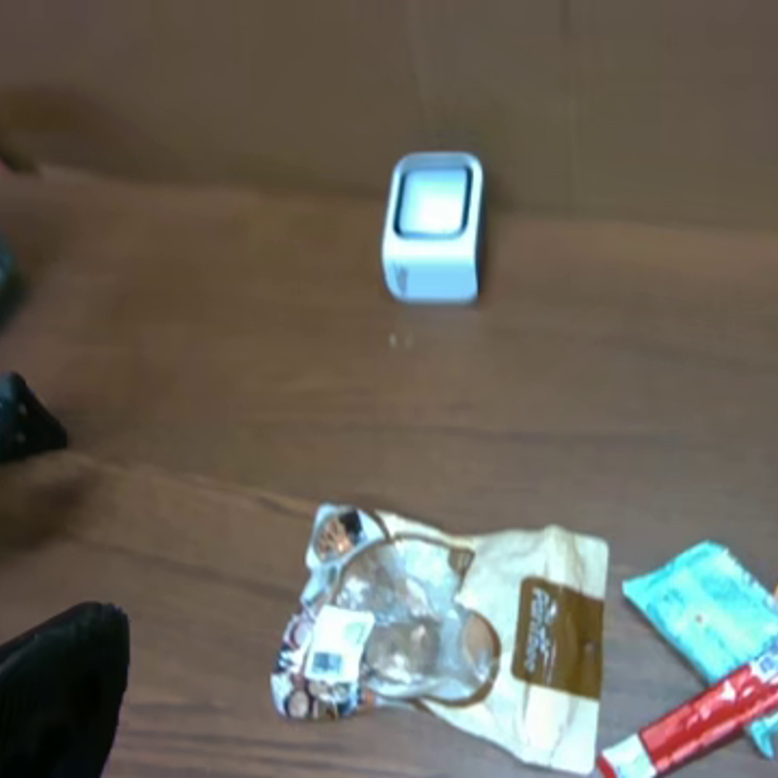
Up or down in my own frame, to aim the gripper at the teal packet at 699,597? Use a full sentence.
In the tool frame, the vertical direction toward the teal packet at 699,597 is down.

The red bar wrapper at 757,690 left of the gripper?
No.

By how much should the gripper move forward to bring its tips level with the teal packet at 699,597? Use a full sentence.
The gripper's remaining advance to be level with the teal packet at 699,597 is 29.3 centimeters.

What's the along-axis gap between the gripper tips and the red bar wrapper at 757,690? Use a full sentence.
To be level with the red bar wrapper at 757,690, the gripper must still advance 23.7 centimeters.

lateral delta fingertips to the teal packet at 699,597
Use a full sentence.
The TCP must translate sideways to align with the teal packet at 699,597, by 15.0 centimeters right.

